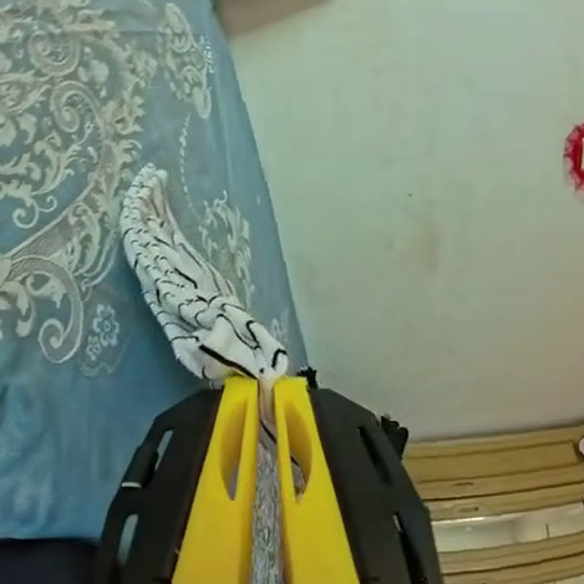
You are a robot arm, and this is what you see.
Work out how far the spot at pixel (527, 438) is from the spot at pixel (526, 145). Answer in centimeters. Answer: approx 190.8cm
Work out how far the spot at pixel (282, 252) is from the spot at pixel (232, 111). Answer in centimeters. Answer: approx 59.6cm
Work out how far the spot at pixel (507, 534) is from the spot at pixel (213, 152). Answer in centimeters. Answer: approx 237.6cm
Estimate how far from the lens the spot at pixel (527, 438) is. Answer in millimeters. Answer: Somewhere near 1989mm.
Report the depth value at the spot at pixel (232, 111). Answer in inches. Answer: The spot at pixel (232, 111) sits about 39.4in away.
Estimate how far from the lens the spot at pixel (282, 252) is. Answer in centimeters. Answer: The depth is 143.7cm.
